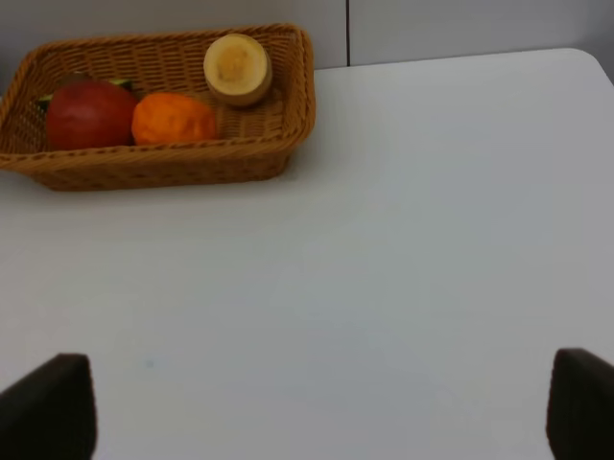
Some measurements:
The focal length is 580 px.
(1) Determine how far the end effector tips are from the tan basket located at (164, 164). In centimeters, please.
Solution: I'd put it at 40.2 cm.
